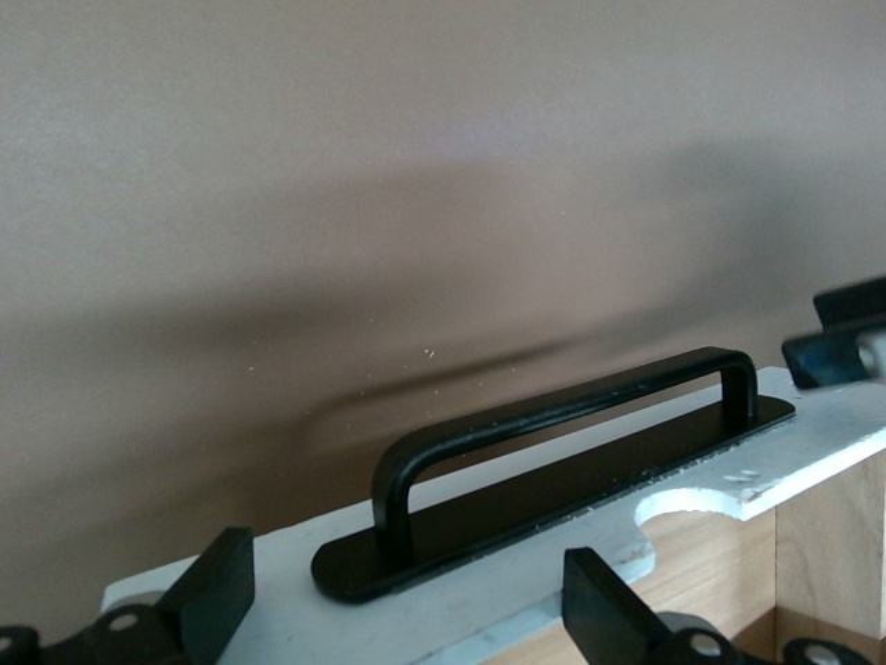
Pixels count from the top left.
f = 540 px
**Forward gap along the gripper's pointing direction between gripper tips and the handle @ [413, 453] in centimetres?**
0.5 cm

**Is the handle @ [413, 453] within 3.9 cm of the gripper's line of approach? Answer yes or no.**
yes

